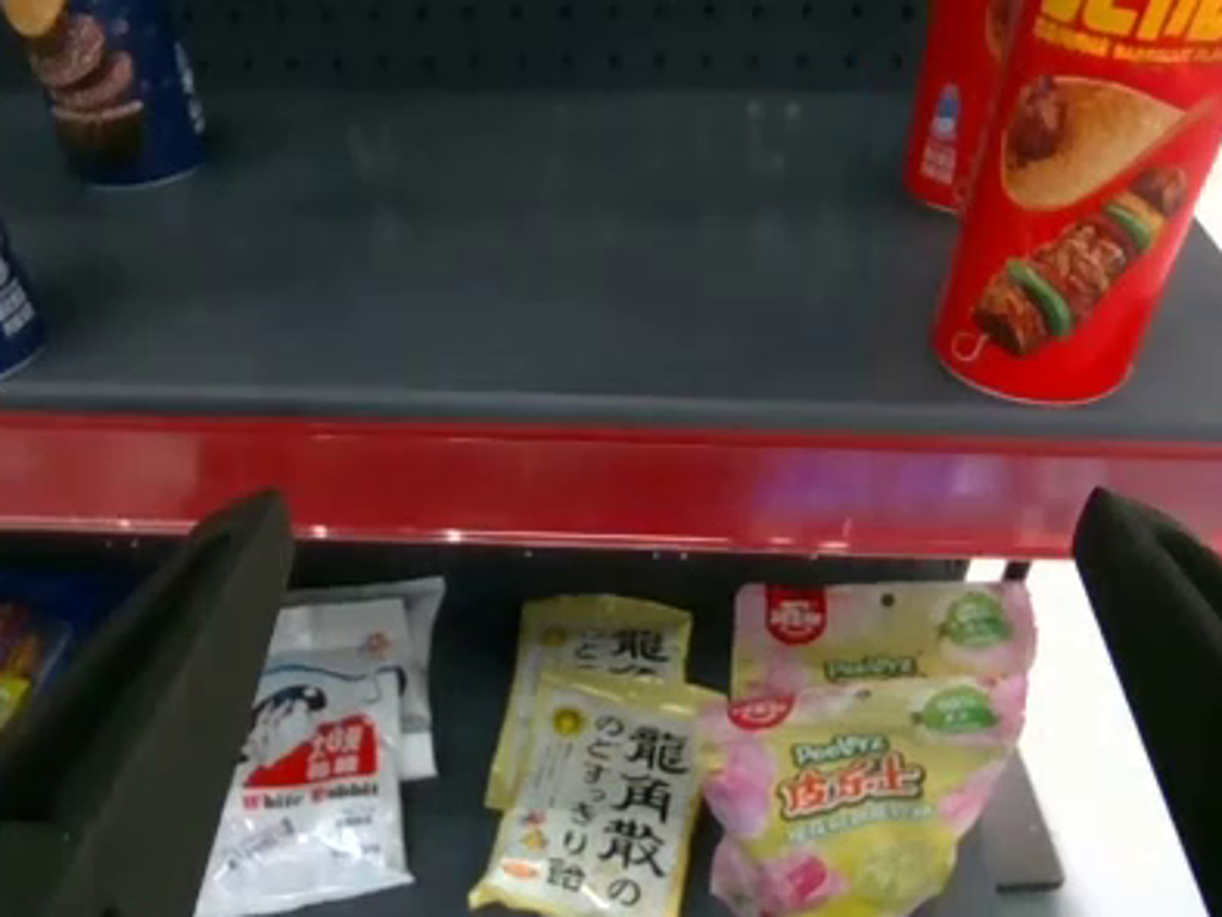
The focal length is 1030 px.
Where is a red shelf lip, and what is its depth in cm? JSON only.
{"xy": [82, 470], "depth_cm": 34.4}
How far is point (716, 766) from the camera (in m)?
0.557
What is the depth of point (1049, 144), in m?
0.282
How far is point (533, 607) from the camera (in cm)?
80.9
